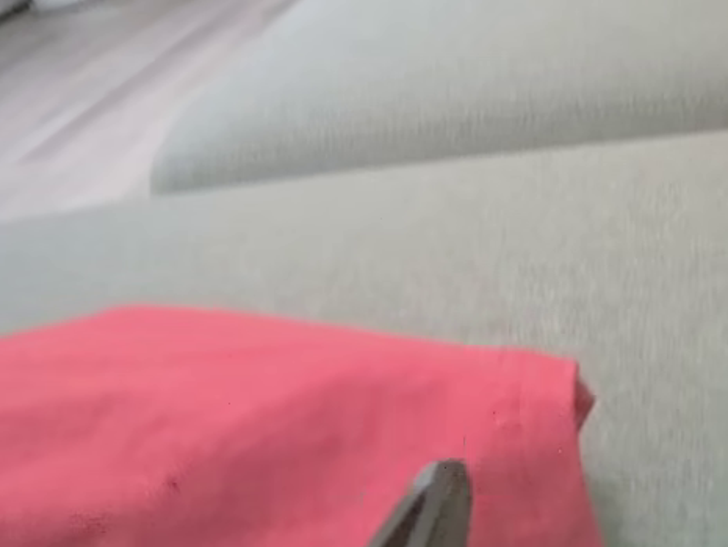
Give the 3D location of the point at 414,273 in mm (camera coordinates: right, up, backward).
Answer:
(20, 0, -324)

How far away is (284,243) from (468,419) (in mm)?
231

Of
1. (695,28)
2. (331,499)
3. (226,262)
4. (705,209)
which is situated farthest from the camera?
(695,28)

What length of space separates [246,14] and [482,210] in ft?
8.262

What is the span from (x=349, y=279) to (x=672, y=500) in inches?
7.07

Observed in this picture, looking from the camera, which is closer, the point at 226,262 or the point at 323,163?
the point at 226,262

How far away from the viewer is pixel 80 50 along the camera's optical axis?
2.874 meters

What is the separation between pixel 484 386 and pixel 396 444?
0.024m

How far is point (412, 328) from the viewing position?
0.287 metres

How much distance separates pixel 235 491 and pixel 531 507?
6.8 centimetres

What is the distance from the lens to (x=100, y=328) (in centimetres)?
25.5

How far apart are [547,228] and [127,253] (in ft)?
0.702

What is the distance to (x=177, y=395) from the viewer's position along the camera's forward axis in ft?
0.681

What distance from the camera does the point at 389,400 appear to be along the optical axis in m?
0.181

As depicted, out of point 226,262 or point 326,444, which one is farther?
point 226,262

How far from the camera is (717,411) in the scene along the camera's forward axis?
20.4 centimetres

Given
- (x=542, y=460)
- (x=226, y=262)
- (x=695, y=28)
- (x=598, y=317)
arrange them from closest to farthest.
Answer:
(x=542, y=460) < (x=598, y=317) < (x=226, y=262) < (x=695, y=28)

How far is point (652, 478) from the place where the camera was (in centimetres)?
19.3

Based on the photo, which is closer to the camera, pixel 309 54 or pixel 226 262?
pixel 226 262

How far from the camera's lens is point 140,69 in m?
2.462

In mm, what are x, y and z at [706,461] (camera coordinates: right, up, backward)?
(90, -49, -191)

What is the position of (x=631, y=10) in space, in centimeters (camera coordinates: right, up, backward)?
(20.7, 21.0, -62.1)

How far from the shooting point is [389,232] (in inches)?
14.33
